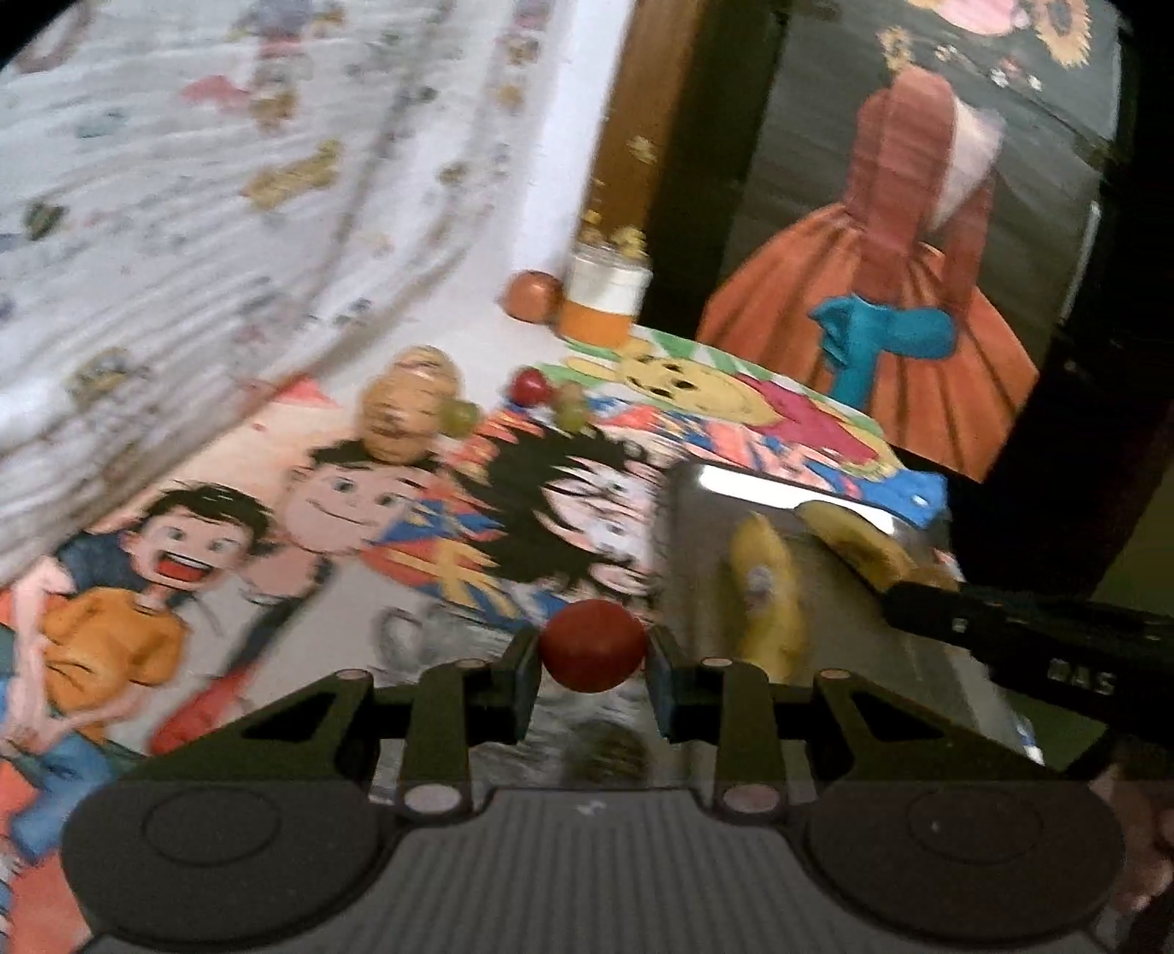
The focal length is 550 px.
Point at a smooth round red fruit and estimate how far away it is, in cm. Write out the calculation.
Pixel: (593, 643)
Edge pixels: (557, 681), (627, 611)
Size in the image = √((627 − 557)² + (681 − 611)²) = 99 px
Real size ≈ 2.8 cm
Depth = focal length × real size / size in the image = 550 × 2.8 / 99 = 15.6 cm
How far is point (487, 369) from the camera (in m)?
0.47
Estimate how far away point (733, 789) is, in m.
0.06
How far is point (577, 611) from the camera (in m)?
0.15
